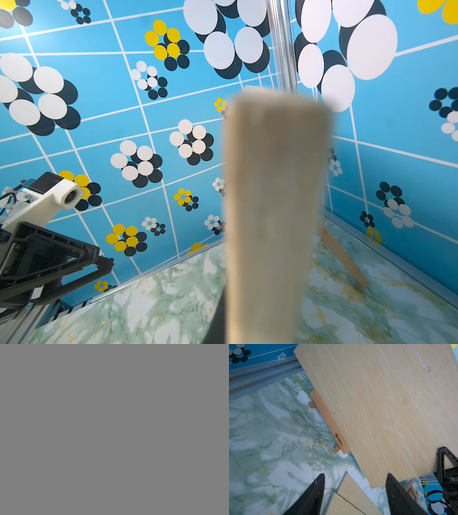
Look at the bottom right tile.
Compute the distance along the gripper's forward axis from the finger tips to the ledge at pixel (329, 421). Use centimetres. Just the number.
20.3
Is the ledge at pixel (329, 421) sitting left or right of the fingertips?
left
